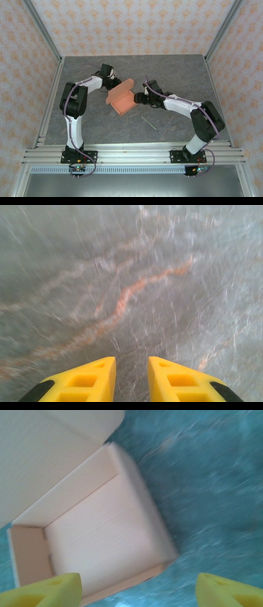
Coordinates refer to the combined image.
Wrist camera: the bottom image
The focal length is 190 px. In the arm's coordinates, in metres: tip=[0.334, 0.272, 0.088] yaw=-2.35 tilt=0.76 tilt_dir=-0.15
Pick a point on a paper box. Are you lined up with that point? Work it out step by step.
Paper box: pixel (103, 536)
Going straight down, the gripper lands at: (181, 563)
Gap right in the image ≈ -0.080 m
Gap up in the image ≈ 0.022 m
Image right, in the arm's axes = (cos(yaw), sin(yaw)) = (cos(-2.35), sin(-2.35)) = (-0.703, -0.711)
Image up, in the arm's axes = (-sin(yaw), cos(yaw)) = (0.711, -0.703)
Move = gap right * image right + gap up * image up = -0.080 * (-0.703, -0.711) + 0.022 * (0.711, -0.703) = (0.072, 0.041) m
Target = tip + move = (0.334, 0.272) + (0.072, 0.041) = (0.406, 0.313) m
Distance to move = sqrt(0.072^2 + 0.041^2) = 0.083 m
Lined up (within 0.02 m)? 0.083 >= 0.02, so no
